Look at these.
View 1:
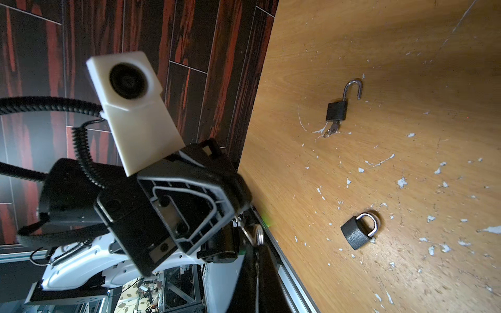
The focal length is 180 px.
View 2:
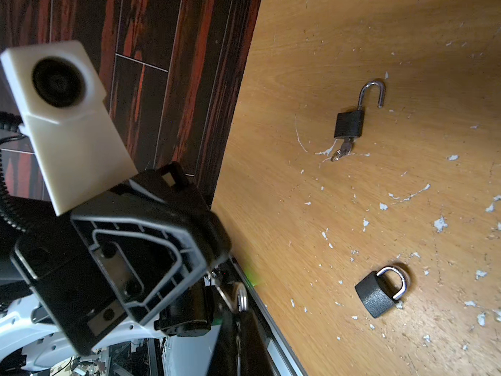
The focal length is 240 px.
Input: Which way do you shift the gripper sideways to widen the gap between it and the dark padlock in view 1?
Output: left
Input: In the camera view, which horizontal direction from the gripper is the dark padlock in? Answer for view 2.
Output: right
